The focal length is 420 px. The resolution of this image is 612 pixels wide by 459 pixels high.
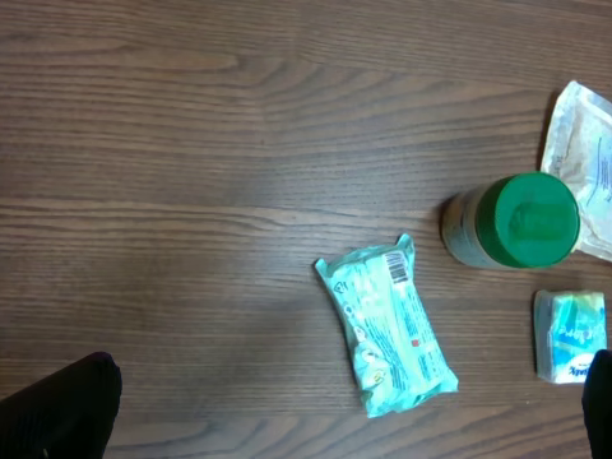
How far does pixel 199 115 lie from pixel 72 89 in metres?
0.093

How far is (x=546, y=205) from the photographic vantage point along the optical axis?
0.880 ft

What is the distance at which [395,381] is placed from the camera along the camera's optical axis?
0.303 metres

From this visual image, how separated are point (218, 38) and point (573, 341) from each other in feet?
1.245

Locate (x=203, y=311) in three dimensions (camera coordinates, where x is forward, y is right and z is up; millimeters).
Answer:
(320, -77, -62)

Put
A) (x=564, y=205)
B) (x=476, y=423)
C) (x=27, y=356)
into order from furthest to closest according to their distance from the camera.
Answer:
(x=476, y=423)
(x=27, y=356)
(x=564, y=205)

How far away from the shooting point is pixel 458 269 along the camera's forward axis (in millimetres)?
345

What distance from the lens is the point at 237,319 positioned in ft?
1.057

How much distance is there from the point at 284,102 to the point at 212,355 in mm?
206

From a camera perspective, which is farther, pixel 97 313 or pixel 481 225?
pixel 97 313

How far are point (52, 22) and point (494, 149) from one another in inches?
14.53

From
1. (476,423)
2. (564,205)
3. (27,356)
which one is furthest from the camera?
(476,423)

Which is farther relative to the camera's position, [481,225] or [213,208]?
[213,208]

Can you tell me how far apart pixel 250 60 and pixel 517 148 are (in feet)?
0.804

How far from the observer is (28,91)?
319 mm

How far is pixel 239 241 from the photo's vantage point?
0.327 metres

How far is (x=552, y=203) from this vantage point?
0.268 meters

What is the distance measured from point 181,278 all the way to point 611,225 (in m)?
0.364

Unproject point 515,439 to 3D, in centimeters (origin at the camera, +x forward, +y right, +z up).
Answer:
(33.9, 18.0, -18.0)

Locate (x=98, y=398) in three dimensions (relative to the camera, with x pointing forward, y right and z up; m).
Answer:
(0.090, -0.043, -0.036)

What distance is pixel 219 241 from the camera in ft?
1.067

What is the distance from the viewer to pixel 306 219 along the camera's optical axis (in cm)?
33.4

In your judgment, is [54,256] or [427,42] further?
[427,42]
